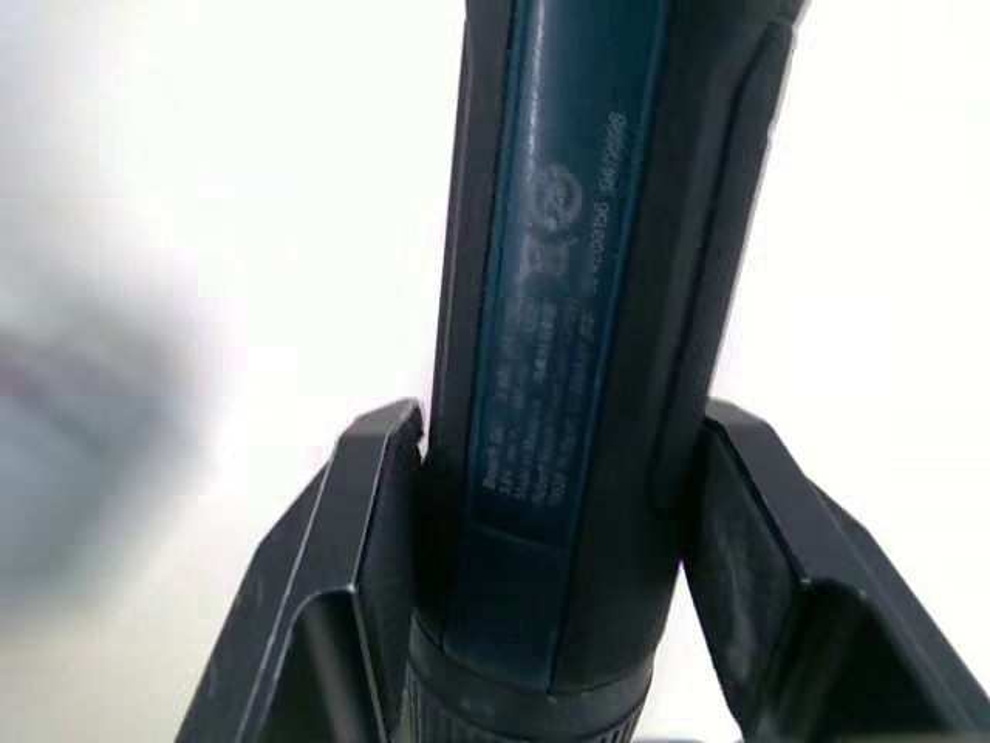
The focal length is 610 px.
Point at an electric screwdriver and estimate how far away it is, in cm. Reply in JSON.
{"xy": [613, 119], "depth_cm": 5.8}
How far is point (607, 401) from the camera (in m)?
0.066
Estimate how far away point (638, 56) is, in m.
0.057
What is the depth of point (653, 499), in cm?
7.3
